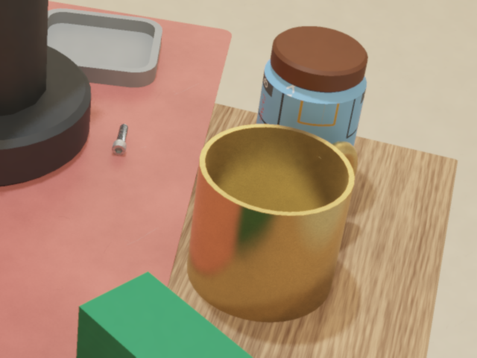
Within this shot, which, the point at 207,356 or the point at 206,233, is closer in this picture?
the point at 207,356

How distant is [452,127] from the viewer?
8.400 feet

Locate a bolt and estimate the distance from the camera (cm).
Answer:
(120, 141), 76.3 cm

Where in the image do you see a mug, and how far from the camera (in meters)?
(263, 244), 0.621 meters

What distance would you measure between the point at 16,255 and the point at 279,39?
205 millimetres

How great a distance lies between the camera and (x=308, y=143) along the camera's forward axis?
67.7cm

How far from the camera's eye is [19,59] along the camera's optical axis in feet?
2.325

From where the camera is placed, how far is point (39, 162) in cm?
72.3

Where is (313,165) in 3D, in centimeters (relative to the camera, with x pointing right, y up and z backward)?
(4.4, 0.8, -68.2)

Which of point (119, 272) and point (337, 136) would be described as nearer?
point (119, 272)

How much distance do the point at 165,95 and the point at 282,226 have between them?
24.7 cm

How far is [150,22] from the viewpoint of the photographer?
89.1cm

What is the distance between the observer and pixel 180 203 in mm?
732

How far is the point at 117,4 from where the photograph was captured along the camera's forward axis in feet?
9.316

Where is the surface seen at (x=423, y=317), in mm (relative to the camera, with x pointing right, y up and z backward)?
(108, -80, -673)

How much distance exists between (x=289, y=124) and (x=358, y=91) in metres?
0.046

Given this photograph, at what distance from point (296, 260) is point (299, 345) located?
49mm

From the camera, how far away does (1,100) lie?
71.8 cm
